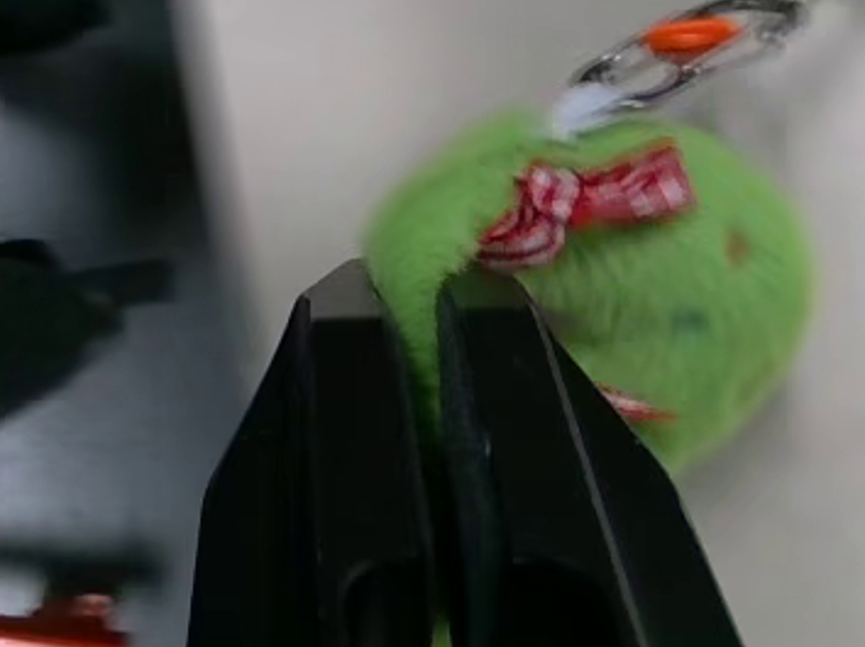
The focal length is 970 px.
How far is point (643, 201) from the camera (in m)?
0.10
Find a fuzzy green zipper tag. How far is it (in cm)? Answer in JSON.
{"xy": [609, 269], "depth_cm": 9.5}
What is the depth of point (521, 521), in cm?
6.3
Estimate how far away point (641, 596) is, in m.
0.06
